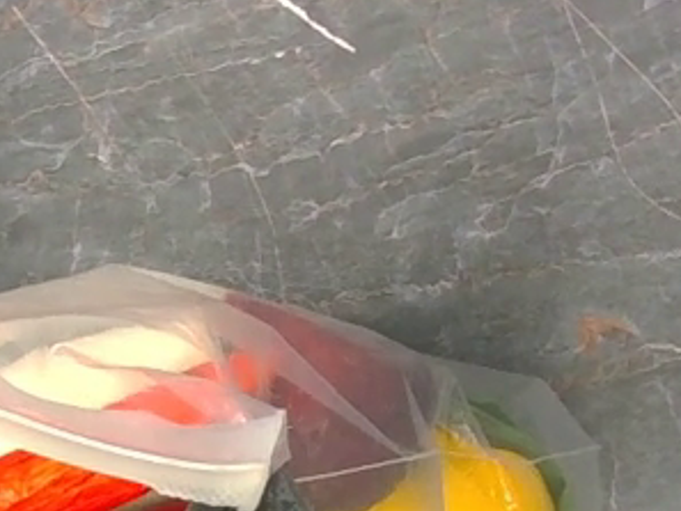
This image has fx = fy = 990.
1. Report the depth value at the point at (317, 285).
Around 13.9 inches
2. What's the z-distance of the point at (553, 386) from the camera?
Around 13.0 inches
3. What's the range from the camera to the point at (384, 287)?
Around 13.7 inches
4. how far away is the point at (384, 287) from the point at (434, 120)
Around 2.4 inches
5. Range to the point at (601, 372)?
Around 12.9 inches
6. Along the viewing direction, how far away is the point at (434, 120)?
Around 14.2 inches
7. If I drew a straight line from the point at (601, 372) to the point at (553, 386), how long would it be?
Around 0.6 inches
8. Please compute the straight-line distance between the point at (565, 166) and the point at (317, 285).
Around 3.7 inches
